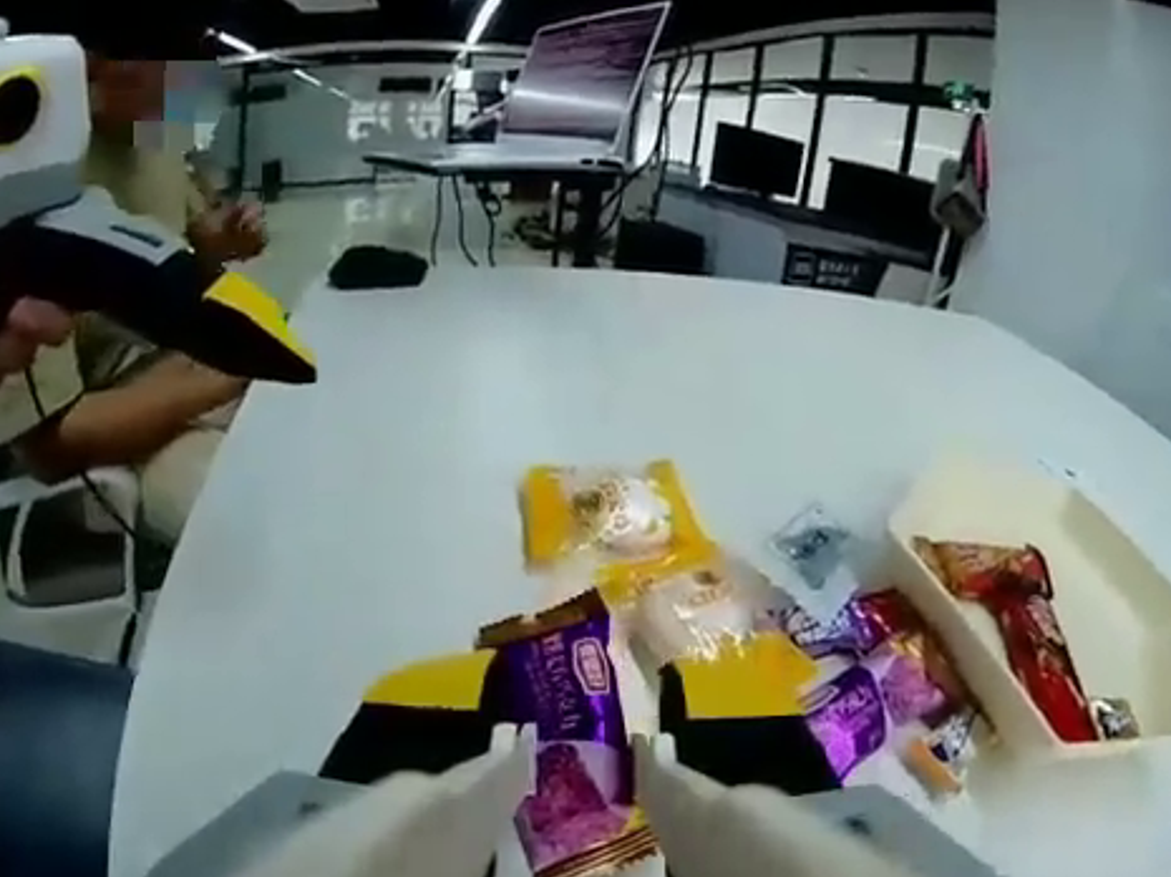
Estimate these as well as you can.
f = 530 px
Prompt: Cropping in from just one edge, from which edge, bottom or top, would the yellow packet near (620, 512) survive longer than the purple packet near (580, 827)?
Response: bottom

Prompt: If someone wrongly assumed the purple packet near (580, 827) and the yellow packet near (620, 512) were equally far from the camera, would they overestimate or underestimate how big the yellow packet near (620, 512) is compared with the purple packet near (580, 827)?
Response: underestimate

